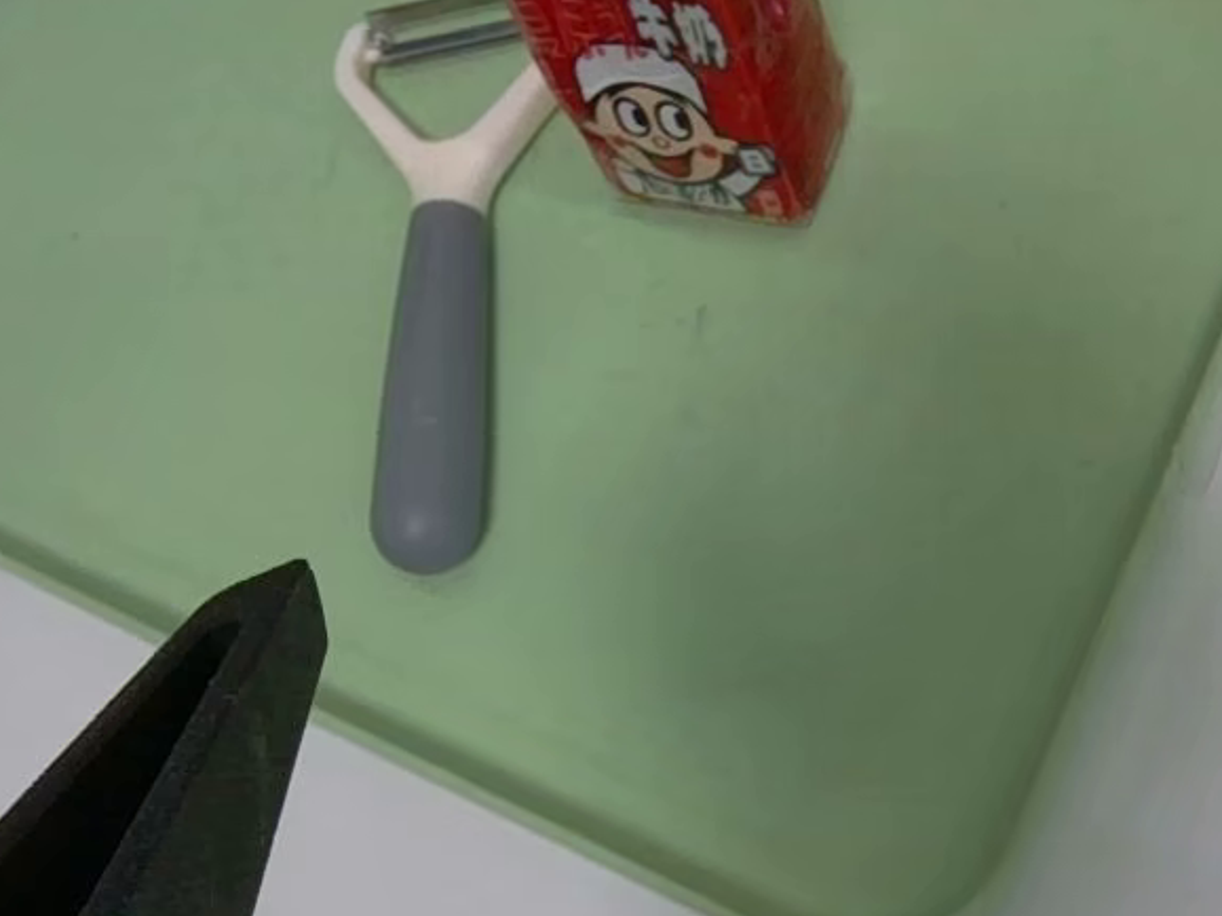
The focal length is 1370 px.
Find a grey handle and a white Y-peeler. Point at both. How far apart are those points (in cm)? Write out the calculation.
Grey handle: pixel (444, 309), depth ≈ 30.1 cm
White Y-peeler: pixel (433, 450), depth ≈ 29.2 cm
Offset across the image ≈ 3.3 cm
Depth offset = 30.1 - 29.2 = 0.9 cm
Distance = sqrt(offset across the image^2 + depth offset^2) = sqrt(3.3^2 + 0.9^2) = 3.4 cm
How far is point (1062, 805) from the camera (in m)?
0.258
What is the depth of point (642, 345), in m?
0.302
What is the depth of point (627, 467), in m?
0.298
